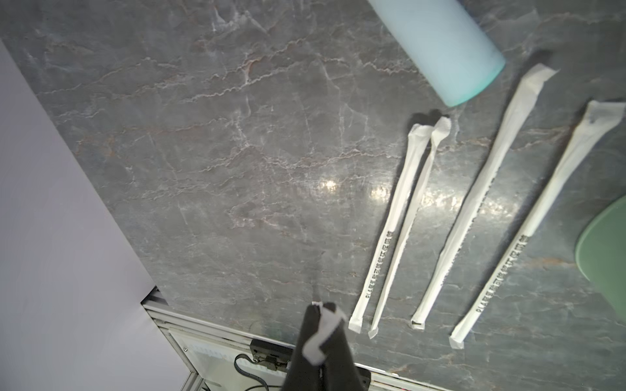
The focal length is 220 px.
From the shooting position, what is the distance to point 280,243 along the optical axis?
22.7 centimetres

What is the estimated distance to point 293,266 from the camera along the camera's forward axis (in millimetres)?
241

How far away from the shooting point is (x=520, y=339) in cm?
21.8

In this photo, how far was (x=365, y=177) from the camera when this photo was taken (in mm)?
165

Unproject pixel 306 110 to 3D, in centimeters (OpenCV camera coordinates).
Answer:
(-0.6, -5.2, 15.0)

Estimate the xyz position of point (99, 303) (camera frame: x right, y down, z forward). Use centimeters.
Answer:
(-33.3, 15.9, 33.8)

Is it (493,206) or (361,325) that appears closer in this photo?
(493,206)

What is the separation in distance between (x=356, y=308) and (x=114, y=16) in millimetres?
311

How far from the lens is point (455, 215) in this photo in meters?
0.16

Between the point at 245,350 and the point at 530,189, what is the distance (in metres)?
0.45

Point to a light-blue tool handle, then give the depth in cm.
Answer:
(440,44), 9.2 cm

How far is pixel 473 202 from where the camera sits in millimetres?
150

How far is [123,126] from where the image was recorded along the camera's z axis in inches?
7.71

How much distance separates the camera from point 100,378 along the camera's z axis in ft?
1.17

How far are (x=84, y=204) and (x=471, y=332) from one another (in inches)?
19.59

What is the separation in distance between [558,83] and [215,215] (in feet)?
0.88

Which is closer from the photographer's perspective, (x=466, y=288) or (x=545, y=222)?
(x=545, y=222)

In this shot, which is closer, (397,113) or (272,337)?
(397,113)
